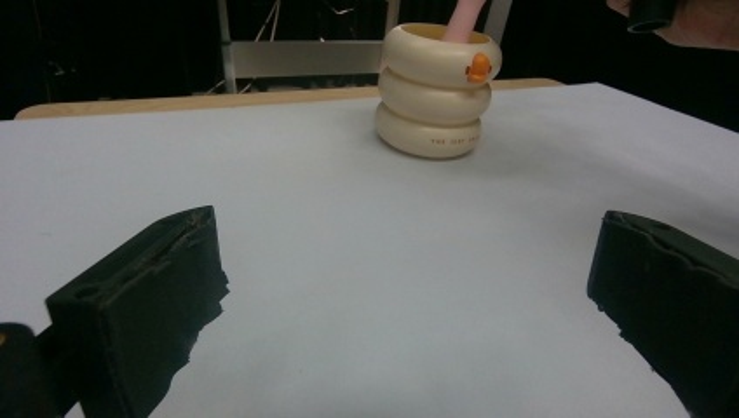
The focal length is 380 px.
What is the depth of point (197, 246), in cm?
7.5
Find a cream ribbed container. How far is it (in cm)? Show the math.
Position in the image: (438, 74)
Edge pixels: (420, 156), (444, 41)
Size in the image = √((444 - 420)² + (156 - 41)²) = 117 px
Physical size ≈ 9.4 cm
Distance from the camera = focal length · physical size / size in the image = 380 · 9.4 / 117 = 30.5 cm
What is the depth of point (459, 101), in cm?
30.9
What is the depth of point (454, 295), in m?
0.211
